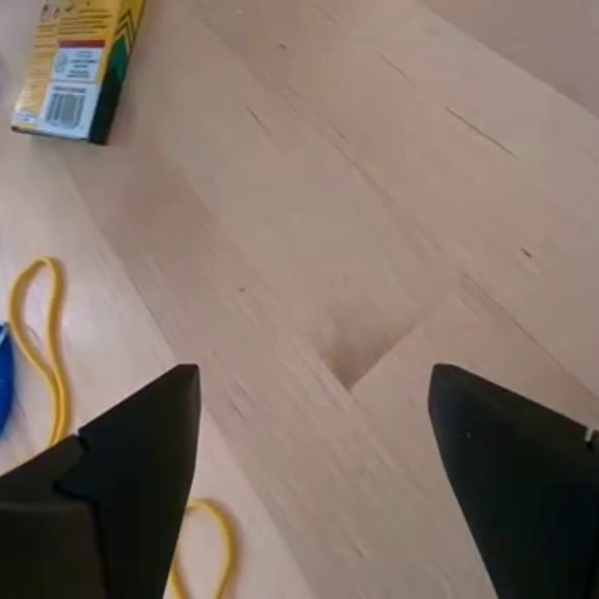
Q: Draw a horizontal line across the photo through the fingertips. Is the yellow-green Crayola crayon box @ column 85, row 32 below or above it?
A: Above
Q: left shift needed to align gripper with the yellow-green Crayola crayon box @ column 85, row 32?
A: Yes
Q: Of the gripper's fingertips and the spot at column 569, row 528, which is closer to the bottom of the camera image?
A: The spot at column 569, row 528
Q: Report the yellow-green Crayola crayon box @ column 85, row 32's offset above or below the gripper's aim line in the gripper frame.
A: 8.3 cm up
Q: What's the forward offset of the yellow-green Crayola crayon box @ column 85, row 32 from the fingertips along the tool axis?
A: 18.0 cm
